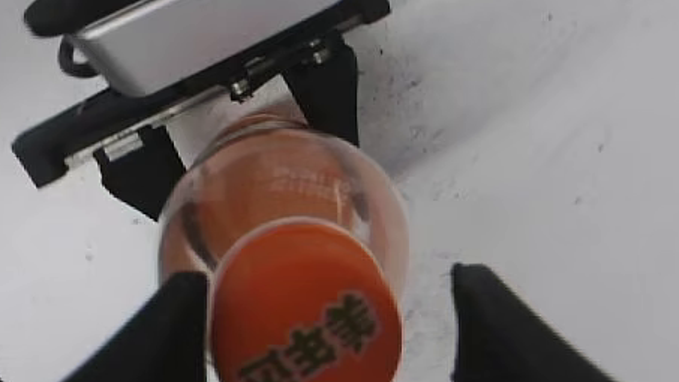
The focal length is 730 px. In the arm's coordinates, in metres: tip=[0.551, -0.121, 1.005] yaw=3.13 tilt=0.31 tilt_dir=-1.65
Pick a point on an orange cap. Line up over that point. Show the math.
Orange cap: at (305, 328)
Going straight down, the gripper lands at: (333, 326)
Gap right in the image: about -0.004 m
Gap up in the image: about 0.004 m
Image right, in the arm's axes = (cos(yaw), sin(yaw)) = (cos(3.13), sin(3.13)) = (-1.000, 0.012)
Image up, in the arm's axes = (-sin(yaw), cos(yaw)) = (-0.012, -1.000)
Move = gap right * image right + gap up * image up = -0.004 * (-1.000, 0.012) + 0.004 * (-0.012, -1.000) = (0.004, -0.004) m
Goal = tip + move = (0.551, -0.121) + (0.004, -0.004) = (0.555, -0.125) m
Distance to move = sqrt(0.004^2 + (-0.004)^2) = 0.006 m
Lined up before the move (within 0.02 m)? 0.006 < 0.02, so yes
